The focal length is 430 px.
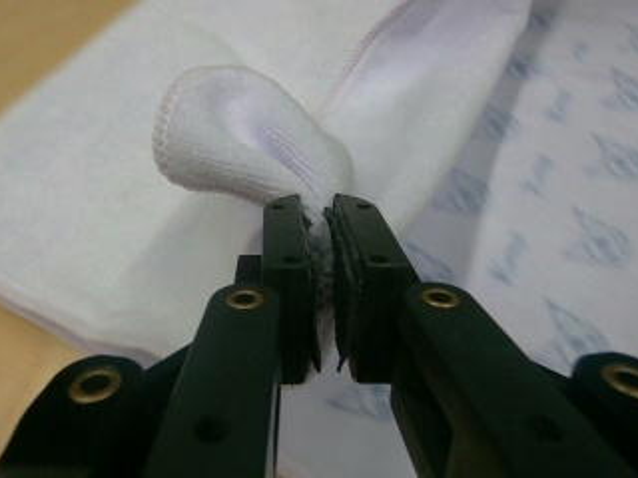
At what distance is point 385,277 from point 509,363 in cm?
2.7

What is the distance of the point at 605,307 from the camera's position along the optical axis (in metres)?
0.19

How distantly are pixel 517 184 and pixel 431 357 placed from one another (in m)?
0.18

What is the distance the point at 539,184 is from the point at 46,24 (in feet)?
1.13

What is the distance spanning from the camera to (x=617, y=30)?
29.3 cm

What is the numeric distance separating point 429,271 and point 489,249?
1.22 inches

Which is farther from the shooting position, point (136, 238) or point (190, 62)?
point (190, 62)

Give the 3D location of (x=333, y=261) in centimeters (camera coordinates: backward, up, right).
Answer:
(-10.6, -0.6, 0.3)

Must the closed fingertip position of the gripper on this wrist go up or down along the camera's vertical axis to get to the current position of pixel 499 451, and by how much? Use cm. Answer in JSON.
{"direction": "down", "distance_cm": 2.1}

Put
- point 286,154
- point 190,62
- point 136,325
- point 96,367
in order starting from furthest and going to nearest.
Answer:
point 190,62, point 136,325, point 286,154, point 96,367

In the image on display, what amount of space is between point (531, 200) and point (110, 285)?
0.21 m

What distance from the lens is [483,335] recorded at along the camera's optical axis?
6.8 cm

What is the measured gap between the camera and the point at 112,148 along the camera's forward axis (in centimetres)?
23.8

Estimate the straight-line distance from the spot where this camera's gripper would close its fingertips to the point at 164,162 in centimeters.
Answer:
5.3

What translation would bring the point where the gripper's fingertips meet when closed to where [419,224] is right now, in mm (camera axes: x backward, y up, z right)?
(-100, 9, 46)

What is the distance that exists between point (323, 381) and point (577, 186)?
160 mm

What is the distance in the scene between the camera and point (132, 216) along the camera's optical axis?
0.699 feet

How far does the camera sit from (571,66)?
275mm

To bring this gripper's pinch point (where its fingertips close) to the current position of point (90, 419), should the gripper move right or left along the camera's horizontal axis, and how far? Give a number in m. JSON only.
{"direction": "left", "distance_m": 0.030}

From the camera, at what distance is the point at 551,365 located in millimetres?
176

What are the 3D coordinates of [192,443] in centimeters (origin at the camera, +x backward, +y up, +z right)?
(-4.8, -2.3, -1.4)

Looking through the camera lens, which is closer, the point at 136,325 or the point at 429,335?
the point at 429,335

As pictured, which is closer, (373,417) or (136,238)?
(373,417)

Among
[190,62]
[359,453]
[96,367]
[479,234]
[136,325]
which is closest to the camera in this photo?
[96,367]

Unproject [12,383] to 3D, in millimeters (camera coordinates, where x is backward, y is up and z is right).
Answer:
(-169, -60, -127)

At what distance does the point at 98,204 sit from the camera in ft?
0.71

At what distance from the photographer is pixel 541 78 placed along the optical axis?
0.27 metres
